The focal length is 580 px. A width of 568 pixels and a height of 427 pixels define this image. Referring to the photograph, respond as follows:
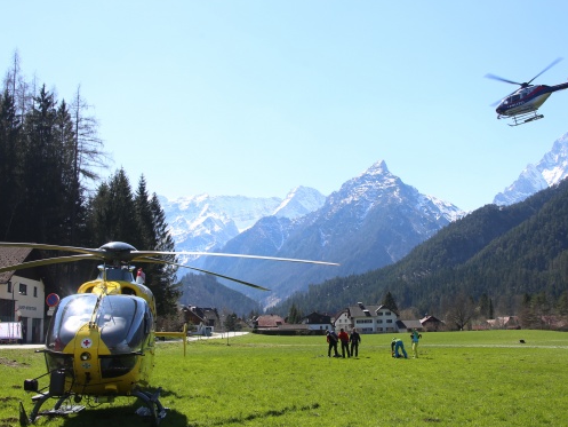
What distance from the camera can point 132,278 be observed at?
14564 mm

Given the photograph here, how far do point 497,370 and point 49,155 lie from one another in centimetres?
5457

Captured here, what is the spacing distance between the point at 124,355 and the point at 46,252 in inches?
2183

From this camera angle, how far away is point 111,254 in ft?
46.3

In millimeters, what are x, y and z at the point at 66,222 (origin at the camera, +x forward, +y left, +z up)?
(64433, 23813, -1009)

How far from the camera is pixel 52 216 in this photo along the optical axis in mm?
62143

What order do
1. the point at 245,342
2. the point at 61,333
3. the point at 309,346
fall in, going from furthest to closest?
the point at 245,342, the point at 309,346, the point at 61,333

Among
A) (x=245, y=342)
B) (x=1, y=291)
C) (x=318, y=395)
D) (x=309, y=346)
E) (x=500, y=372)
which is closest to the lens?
(x=318, y=395)

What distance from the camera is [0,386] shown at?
55.4ft

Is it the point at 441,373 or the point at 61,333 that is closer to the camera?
the point at 61,333

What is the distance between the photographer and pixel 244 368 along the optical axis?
85.0 feet

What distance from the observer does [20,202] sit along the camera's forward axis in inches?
2361

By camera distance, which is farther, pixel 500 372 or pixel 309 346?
pixel 309 346

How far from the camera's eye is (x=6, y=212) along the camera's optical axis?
2336 inches

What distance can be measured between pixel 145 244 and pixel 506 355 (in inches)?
1758

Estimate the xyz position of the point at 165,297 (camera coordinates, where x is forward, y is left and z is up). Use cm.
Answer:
(6999, 1423, -1002)

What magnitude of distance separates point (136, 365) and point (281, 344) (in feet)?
197

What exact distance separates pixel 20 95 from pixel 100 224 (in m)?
16.4

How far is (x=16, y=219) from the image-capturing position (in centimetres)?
6002

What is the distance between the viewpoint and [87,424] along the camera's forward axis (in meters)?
12.2

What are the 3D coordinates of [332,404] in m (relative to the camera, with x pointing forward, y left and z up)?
(15.10, -1.26, -4.99)

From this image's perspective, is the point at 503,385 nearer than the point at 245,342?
Yes

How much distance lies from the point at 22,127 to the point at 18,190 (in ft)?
25.7
